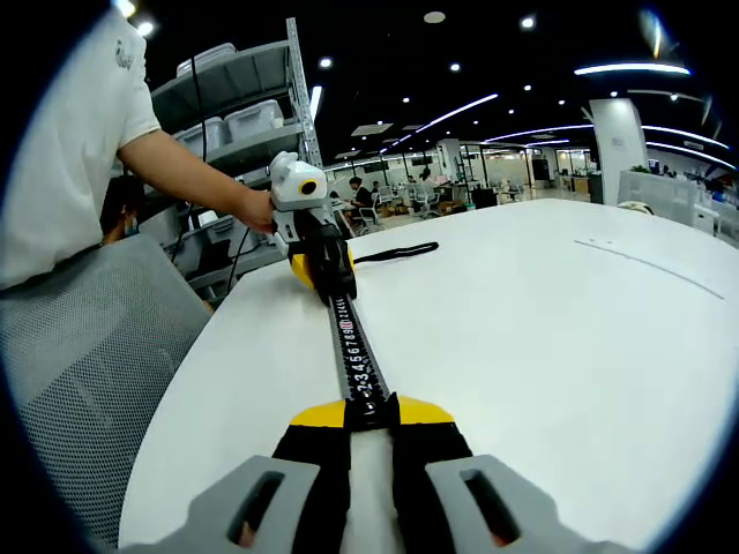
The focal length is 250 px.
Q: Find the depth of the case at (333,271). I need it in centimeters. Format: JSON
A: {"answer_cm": 27.3}
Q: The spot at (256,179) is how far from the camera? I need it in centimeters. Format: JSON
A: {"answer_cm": 196.9}
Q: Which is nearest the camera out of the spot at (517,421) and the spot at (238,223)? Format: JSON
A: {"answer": "spot at (517,421)"}
